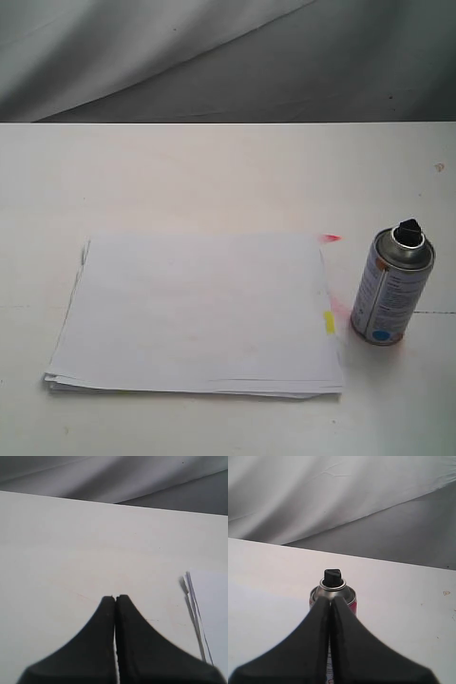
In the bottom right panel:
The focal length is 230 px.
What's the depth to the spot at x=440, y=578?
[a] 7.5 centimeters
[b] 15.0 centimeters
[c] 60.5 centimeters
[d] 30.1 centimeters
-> c
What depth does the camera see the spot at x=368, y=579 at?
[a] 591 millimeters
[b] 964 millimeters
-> a
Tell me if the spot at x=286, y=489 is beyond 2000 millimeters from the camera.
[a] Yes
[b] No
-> b
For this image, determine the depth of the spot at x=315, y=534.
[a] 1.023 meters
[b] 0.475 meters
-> a
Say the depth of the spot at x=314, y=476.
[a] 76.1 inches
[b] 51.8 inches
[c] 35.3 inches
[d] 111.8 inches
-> c
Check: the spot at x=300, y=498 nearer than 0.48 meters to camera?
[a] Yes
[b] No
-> b
